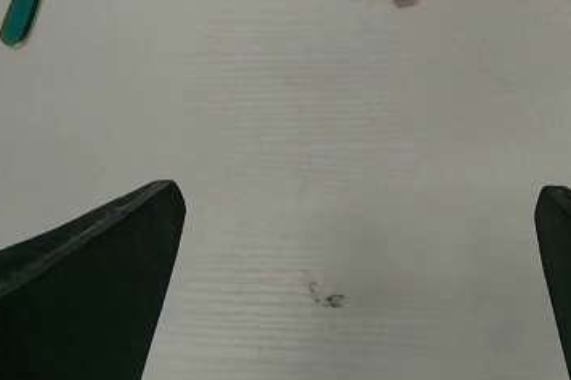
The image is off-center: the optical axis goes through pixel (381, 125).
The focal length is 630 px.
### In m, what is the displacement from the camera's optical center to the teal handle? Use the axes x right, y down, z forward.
-0.149, -0.044, 0.257

